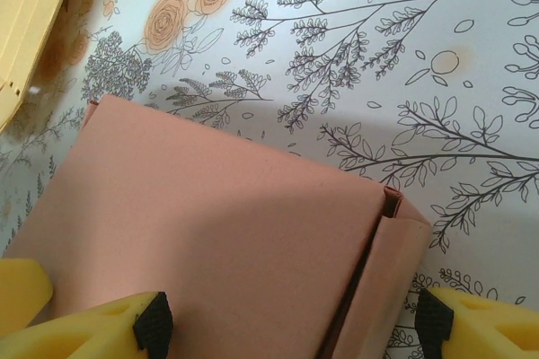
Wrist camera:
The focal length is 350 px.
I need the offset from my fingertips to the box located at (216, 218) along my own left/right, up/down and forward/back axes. 2.3 centimeters to the left / 1.5 centimeters up / 1.9 centimeters forward
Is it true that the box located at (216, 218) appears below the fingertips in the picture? no
